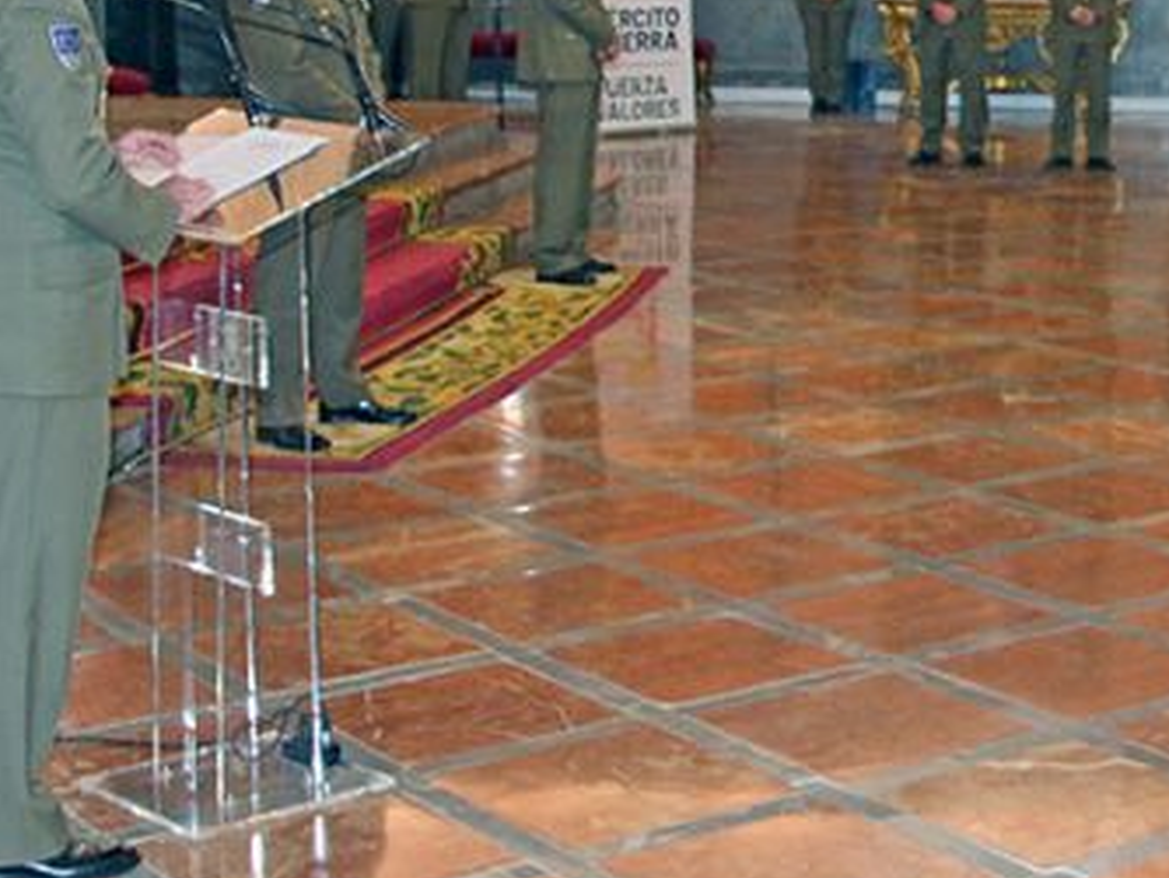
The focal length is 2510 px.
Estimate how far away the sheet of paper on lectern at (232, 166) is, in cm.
393.2
